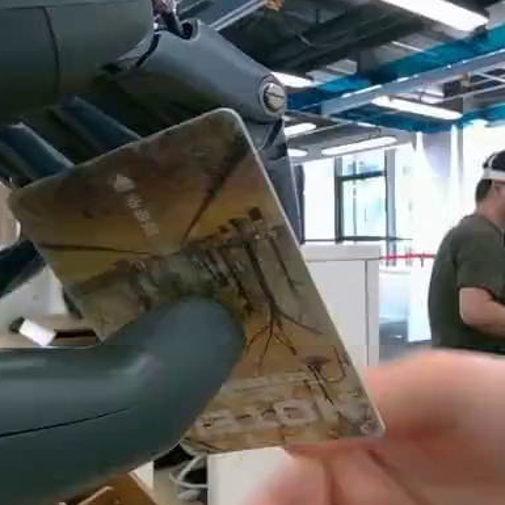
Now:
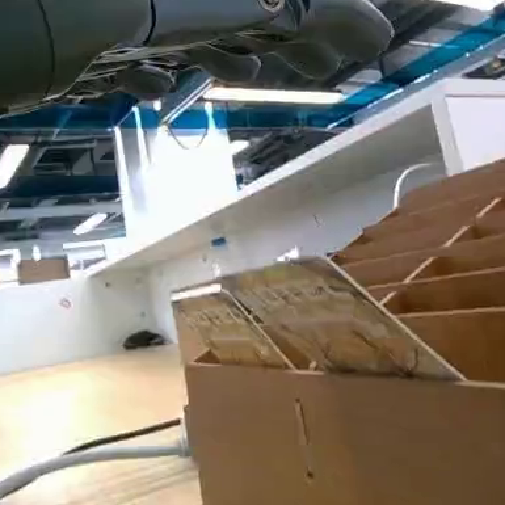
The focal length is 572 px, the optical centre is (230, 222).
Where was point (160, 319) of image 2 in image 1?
[48, 305]
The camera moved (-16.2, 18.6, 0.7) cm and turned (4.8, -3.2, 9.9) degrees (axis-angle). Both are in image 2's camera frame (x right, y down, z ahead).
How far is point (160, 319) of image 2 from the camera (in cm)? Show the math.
In image 1: (48, 305)
Lens distortion: small
Corrected for the turn = (48, 305) rotated by (-4.8, 3.2, -9.9) degrees = (101, 380)
Parallax in y = 380 - 319 = 61 px
Pixels from centre = 380 - 222 = 158 px
Depth = (focal length · move down - pixels from centre · move ahead) / parallax = (572 · 18.6 - 158 · 0.7) / 61 = (10639.2 - 110.6) / 61 = 10528.6 / 61 = 172.6 cm
